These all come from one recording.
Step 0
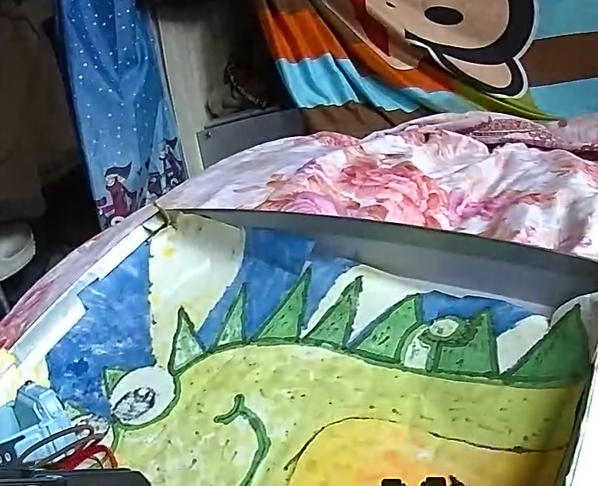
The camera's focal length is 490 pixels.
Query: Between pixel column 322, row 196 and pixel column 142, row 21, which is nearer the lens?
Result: pixel column 322, row 196
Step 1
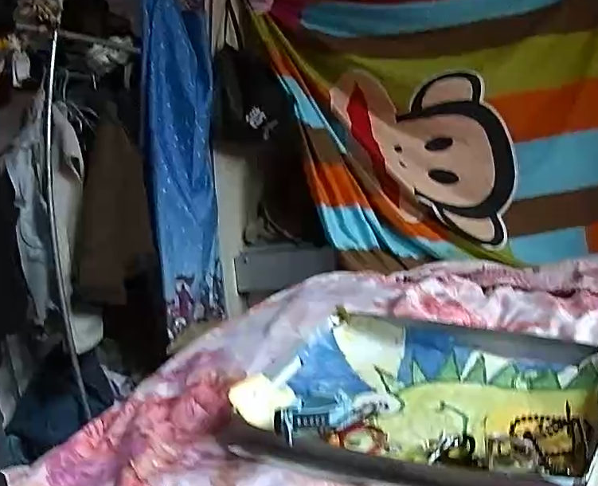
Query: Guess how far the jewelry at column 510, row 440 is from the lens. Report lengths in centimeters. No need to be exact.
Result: 34 centimeters
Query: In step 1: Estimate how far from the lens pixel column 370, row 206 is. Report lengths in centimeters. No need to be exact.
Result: 160 centimeters
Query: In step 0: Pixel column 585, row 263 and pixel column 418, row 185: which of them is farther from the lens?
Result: pixel column 418, row 185
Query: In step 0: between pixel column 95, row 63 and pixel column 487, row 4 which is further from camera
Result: pixel column 487, row 4
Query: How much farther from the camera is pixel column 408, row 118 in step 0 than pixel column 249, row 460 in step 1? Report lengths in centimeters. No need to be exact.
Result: 80 centimeters
